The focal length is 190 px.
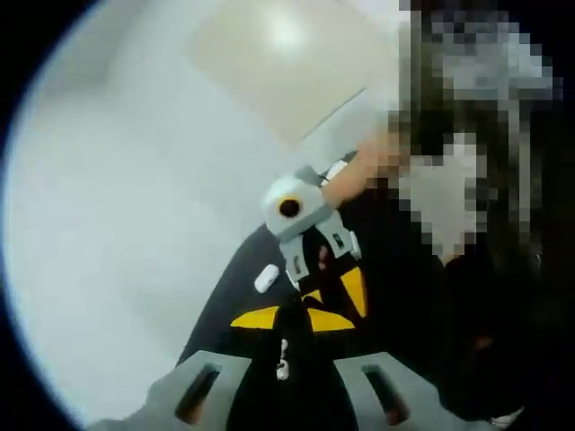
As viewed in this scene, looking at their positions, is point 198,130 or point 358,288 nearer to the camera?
point 358,288

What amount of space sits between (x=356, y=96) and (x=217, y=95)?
530mm

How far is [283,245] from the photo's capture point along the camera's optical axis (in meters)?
0.242

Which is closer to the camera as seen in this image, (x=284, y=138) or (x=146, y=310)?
(x=146, y=310)

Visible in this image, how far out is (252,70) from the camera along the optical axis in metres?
0.535

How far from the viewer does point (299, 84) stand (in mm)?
553

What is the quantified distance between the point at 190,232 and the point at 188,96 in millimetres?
601

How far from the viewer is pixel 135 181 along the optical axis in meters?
0.599

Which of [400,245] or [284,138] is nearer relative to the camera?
[400,245]

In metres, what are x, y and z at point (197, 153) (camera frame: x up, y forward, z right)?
(0.295, 0.717, -0.423)

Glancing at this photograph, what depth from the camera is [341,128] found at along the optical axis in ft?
2.016

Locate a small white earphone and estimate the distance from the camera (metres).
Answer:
(283, 373), 0.146 metres

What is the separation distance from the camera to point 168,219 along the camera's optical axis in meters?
0.672

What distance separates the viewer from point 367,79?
19.72 inches

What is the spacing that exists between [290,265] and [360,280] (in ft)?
0.287

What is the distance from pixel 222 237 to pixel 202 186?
0.261 m

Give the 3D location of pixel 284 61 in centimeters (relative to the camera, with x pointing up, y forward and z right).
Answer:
(58.2, 50.9, -3.5)

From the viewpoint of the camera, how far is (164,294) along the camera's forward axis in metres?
0.511
